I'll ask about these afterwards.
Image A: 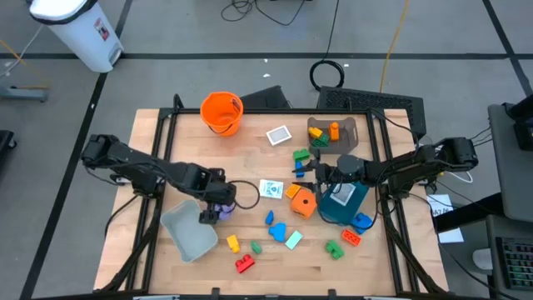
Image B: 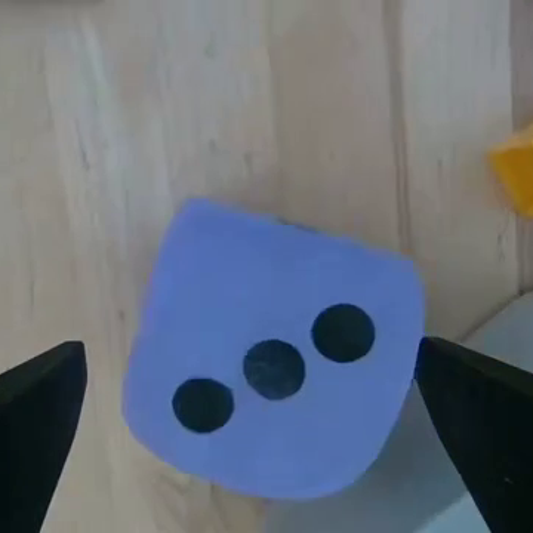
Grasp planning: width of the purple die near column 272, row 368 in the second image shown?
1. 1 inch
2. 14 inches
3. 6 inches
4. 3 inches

4. 3 inches

